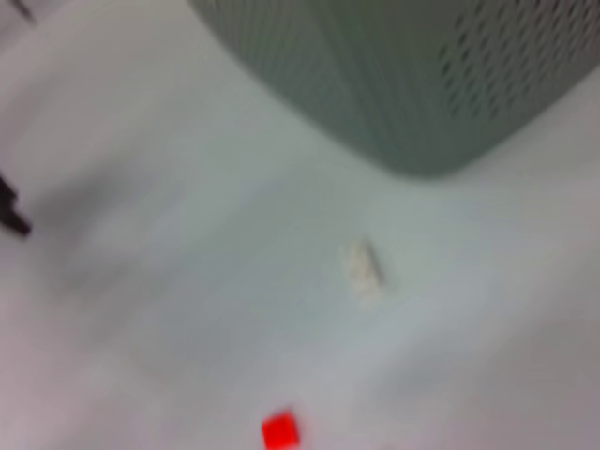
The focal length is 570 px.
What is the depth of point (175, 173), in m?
0.424
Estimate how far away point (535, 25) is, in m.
0.270
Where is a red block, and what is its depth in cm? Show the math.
Position in the image: (279, 432)
Opposite edges: (261, 429), (298, 429)
Apparent size = 298 − 261 = 37 px
Real size ≈ 2.0 cm
Distance from the camera = focal length × real size ÷ apparent size = 570 × 2.0 ÷ 37 = 30.8 cm
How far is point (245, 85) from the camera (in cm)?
44.3
